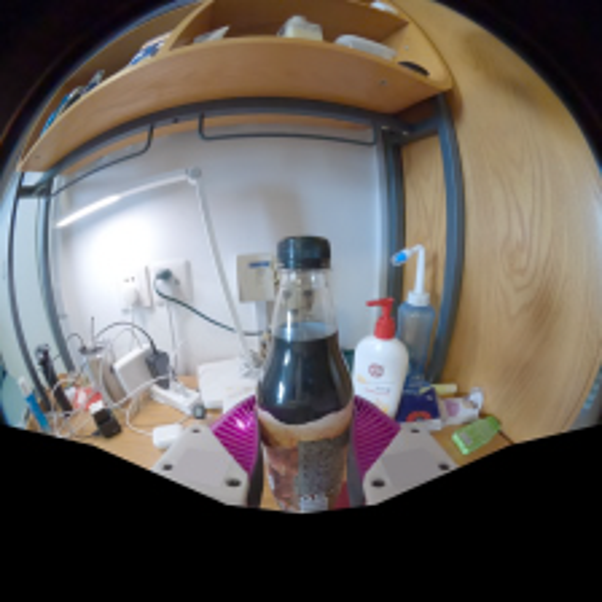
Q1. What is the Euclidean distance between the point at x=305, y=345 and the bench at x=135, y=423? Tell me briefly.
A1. Close to 414 mm.

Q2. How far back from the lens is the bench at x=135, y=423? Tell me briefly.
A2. 292 mm from the camera.

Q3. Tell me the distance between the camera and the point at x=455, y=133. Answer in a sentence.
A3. I'd estimate 249 mm.

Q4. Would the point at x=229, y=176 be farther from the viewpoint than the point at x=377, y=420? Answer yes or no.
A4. Yes

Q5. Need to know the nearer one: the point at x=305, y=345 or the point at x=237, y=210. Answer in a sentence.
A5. The point at x=305, y=345 is in front.

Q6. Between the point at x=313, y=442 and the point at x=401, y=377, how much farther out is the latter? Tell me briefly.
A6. Something like 198 mm.

